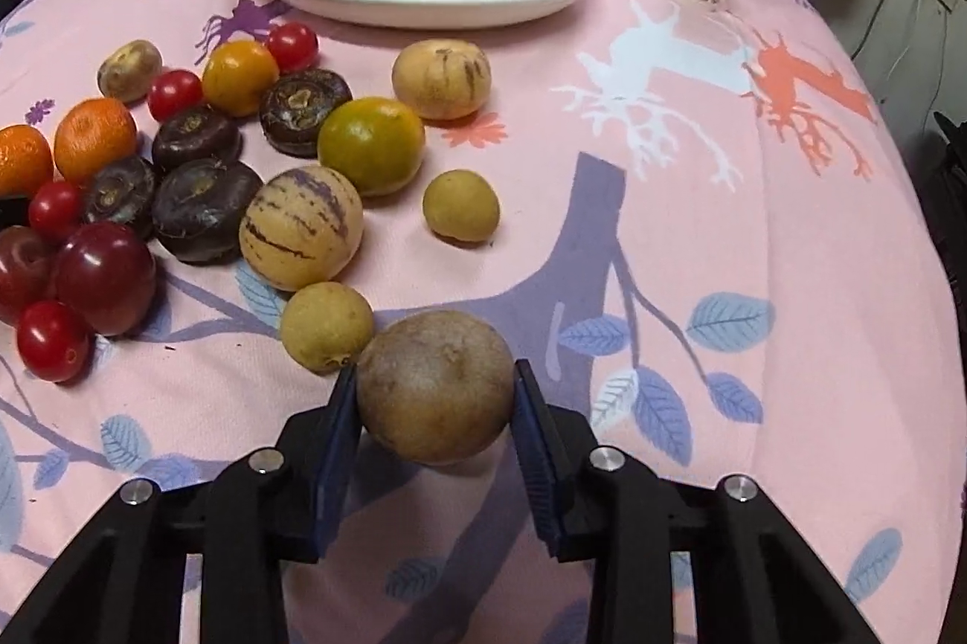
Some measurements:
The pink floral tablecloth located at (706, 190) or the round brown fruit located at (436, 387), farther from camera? pink floral tablecloth
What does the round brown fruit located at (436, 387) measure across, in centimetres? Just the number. 3.7
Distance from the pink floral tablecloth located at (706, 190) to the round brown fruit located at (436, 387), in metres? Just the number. 0.168
